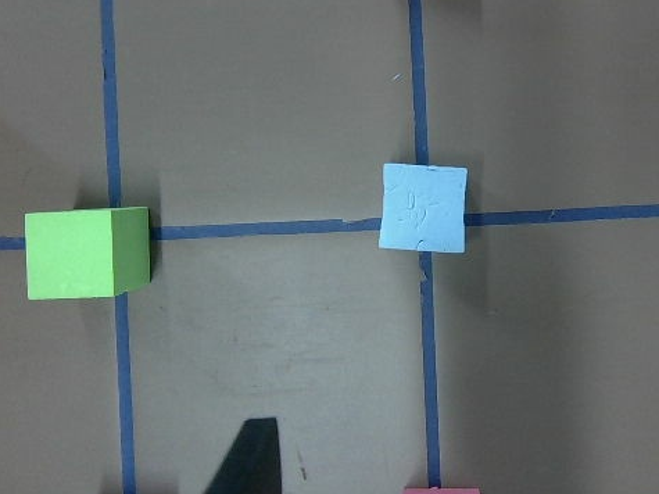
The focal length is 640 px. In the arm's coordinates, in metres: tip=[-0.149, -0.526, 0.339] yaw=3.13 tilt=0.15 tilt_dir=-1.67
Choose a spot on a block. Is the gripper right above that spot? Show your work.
Block: at (82, 251)
Spot straight below the gripper: (436, 287)
Error right in the image ≈ -0.242 m
Error up in the image ≈ 0.036 m
Image right, in the arm's axes = (cos(yaw), sin(yaw)) = (cos(3.13), sin(3.13)) = (-1.000, 0.012)
Image up, in the arm's axes = (-sin(yaw), cos(yaw)) = (-0.012, -1.000)
Move = error right × image right + error up × image up = -0.242 × (-1.000, 0.012) + 0.036 × (-0.012, -1.000) = (0.242, -0.039) m
Target = tip + move = (-0.149, -0.526) + (0.242, -0.039) = (0.093, -0.565) m
Length of the move = √(0.242² + (-0.039)²) = 0.245 m
Lined up (within 0.02 m)? 0.245 ≥ 0.02, so no
